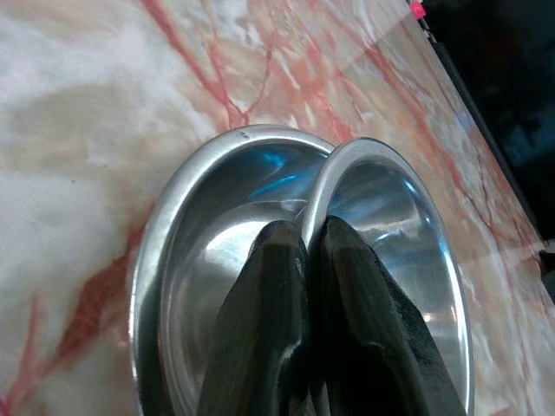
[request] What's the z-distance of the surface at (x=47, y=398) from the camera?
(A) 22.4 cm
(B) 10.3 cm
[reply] B
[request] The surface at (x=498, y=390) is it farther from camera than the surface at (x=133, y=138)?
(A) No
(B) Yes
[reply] B
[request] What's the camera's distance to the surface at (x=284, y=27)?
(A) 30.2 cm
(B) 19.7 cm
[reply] A
